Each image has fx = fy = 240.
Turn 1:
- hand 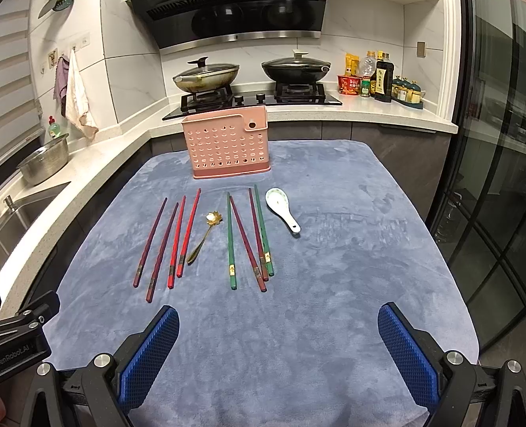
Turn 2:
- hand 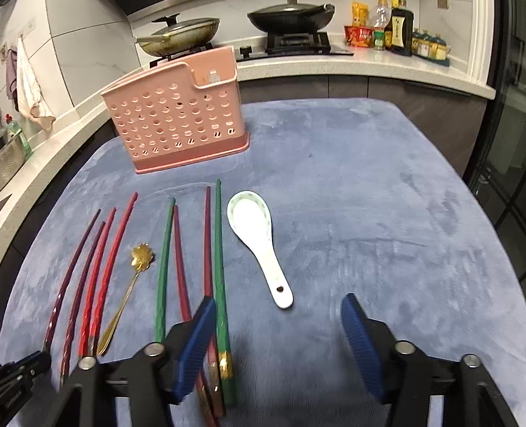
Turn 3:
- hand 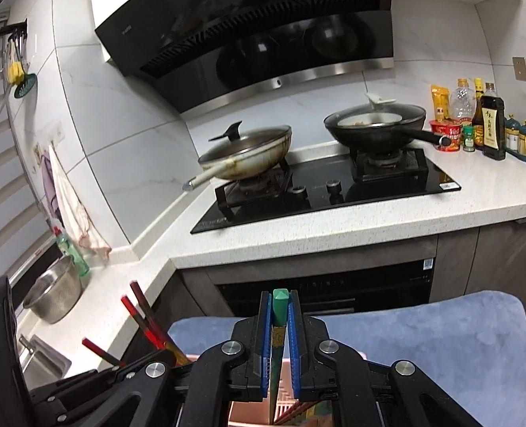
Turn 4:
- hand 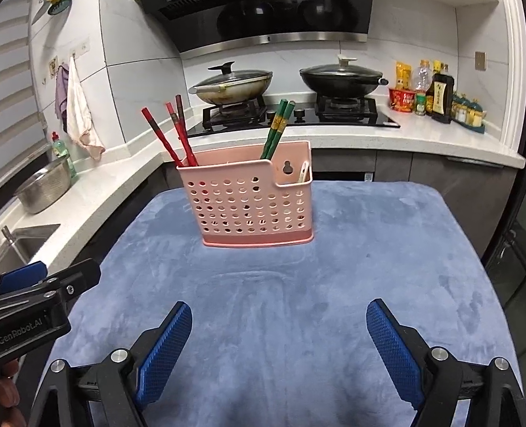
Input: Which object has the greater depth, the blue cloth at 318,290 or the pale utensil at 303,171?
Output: The pale utensil.
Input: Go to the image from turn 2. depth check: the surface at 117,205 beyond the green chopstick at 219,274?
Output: Yes.
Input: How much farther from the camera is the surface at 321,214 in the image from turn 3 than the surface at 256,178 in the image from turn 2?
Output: 11.1 in.
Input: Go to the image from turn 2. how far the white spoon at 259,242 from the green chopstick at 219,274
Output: ~1.7 in.
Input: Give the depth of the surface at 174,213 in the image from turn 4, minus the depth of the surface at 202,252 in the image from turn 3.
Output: -3.4 in.
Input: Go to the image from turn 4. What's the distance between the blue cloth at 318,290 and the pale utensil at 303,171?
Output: ~7.0 in.
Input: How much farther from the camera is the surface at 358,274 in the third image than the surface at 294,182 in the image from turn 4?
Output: 6.4 in.
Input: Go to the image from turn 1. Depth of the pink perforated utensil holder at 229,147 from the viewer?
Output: ~21.1 in.
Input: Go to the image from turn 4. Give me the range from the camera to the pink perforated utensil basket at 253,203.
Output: ~13.7 in.
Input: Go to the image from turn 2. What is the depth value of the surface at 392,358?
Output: ~2.5 in.
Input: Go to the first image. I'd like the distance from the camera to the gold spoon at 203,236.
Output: ~16.3 in.
